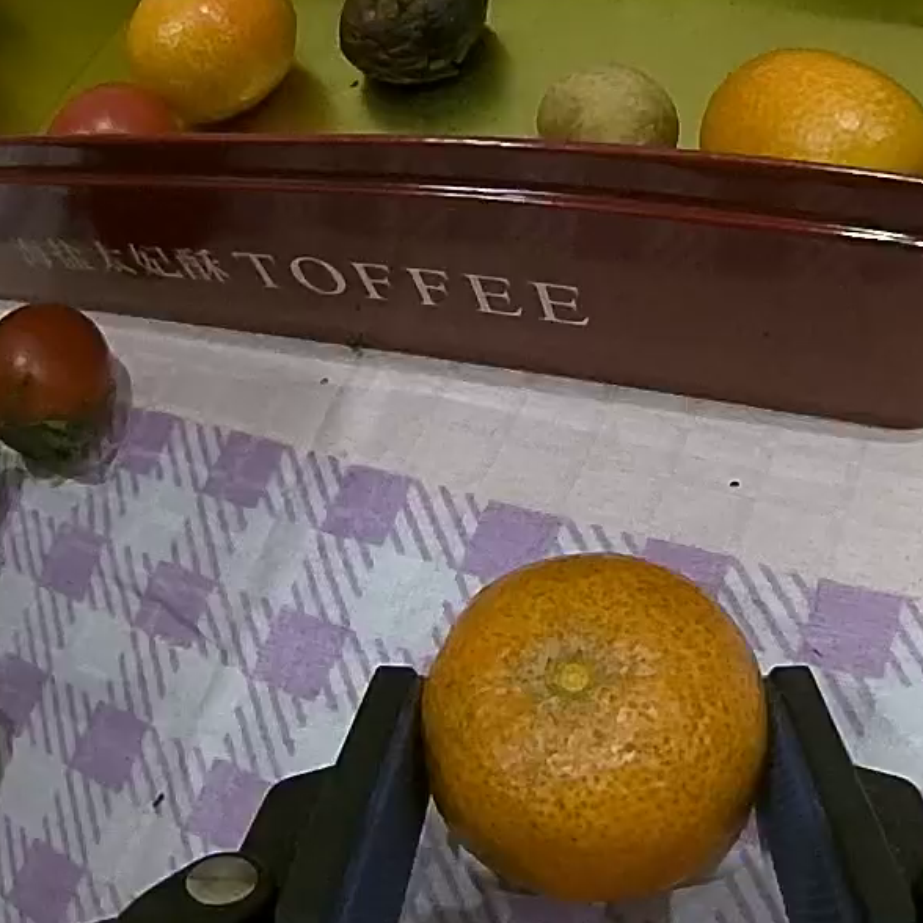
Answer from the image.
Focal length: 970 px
Please give distance of the tomato @ column 110, row 107 from the dark wrinkled fruit @ column 416, row 14. (in centimeters)

6.8 cm

Which object lies further away from the lens, the orange @ column 591, row 702 or the dark wrinkled fruit @ column 416, row 14?

the dark wrinkled fruit

Is the orange @ column 591, row 702 small enough across to fit a 9 cm opening?

yes

